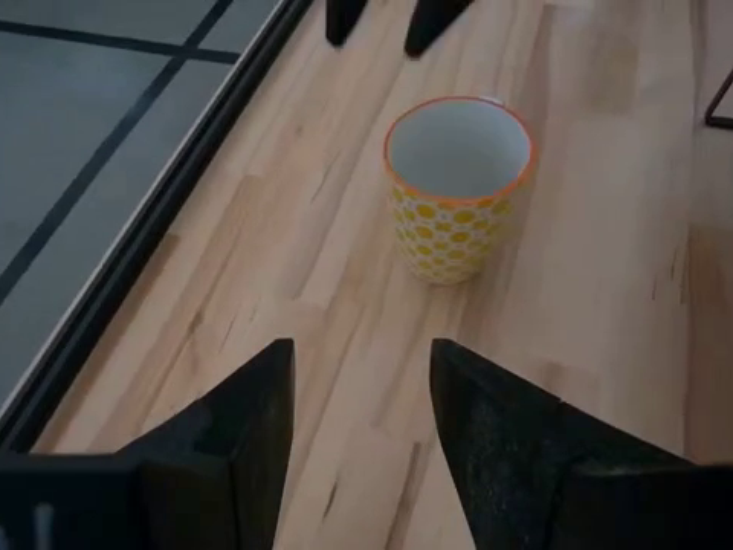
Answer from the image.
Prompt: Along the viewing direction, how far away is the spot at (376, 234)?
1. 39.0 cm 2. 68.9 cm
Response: 1. 39.0 cm

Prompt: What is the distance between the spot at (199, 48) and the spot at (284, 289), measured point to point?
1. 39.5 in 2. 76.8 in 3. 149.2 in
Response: 2. 76.8 in

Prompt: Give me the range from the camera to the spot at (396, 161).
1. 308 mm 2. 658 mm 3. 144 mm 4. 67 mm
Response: 1. 308 mm

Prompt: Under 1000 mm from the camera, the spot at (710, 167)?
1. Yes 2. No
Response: 1. Yes

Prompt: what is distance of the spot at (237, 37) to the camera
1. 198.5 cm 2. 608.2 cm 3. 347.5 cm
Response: 1. 198.5 cm

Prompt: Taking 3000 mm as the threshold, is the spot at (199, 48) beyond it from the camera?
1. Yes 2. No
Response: 2. No

